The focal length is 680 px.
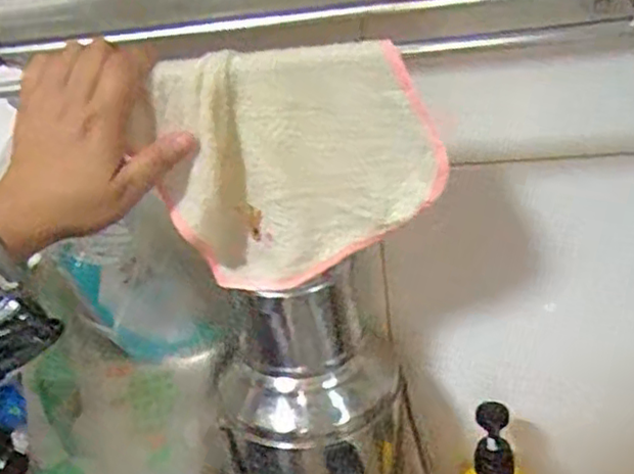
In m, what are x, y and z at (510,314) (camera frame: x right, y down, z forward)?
(0.177, 0.070, 0.617)

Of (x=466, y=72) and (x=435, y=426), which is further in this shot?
(x=435, y=426)

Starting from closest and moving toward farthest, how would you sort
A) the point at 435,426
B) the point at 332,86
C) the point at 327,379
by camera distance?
the point at 332,86, the point at 327,379, the point at 435,426

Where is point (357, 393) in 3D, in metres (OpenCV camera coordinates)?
(0.031, 0.121, 0.523)

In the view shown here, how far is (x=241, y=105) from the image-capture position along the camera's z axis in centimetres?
43.4

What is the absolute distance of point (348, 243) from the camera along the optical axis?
466 mm

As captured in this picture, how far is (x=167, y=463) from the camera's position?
0.569 metres

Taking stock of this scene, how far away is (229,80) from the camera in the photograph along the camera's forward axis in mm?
427

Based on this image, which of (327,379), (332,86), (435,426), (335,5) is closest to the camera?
(332,86)

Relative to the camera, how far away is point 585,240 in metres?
0.562

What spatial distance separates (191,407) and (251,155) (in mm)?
237

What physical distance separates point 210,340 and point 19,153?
0.699 feet

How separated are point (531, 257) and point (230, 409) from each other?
28.5 centimetres

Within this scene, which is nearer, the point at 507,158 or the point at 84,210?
the point at 84,210

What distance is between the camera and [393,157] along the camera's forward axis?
434mm

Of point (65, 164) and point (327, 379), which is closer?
point (65, 164)

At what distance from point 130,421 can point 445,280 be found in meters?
0.301

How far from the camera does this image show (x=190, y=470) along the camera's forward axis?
58.4 cm

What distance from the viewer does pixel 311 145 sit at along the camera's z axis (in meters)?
0.442

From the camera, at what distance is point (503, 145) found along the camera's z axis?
54.2 cm

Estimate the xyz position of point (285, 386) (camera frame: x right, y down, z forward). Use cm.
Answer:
(-2.4, 11.5, 51.9)

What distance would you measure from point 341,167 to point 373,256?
175mm

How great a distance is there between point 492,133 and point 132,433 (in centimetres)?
37.6
